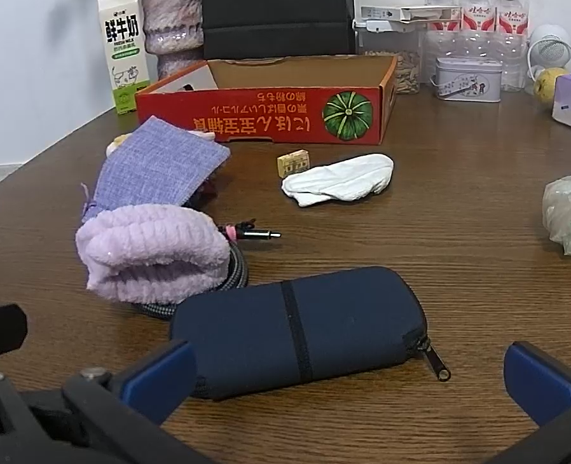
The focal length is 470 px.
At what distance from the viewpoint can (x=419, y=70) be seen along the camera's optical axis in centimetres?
72.9

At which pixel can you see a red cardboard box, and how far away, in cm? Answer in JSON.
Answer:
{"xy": [265, 109], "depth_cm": 55.0}

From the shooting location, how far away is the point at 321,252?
13.93 inches

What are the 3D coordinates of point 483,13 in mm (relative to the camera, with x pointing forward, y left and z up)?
(687, -323, 373)

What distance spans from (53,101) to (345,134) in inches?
32.87

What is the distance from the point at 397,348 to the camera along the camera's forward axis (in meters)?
0.237

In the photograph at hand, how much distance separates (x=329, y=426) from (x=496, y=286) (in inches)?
6.07

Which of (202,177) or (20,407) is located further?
(202,177)

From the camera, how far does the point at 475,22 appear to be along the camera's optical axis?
695 millimetres

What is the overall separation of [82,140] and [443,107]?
22.11 inches

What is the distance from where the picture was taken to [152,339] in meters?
0.287

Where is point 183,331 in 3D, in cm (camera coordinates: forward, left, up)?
(25.3, 5.7, -5.4)

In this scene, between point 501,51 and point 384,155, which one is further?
point 501,51

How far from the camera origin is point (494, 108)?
0.649 meters

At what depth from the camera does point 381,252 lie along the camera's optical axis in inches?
13.59

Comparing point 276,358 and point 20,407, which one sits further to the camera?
point 276,358

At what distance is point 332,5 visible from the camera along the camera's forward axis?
0.683 metres

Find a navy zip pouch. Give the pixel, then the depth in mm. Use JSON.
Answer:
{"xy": [300, 331], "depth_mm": 242}

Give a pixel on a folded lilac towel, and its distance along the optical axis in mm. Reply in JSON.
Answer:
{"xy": [154, 252], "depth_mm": 278}

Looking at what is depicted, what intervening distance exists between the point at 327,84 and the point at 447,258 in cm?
48.4
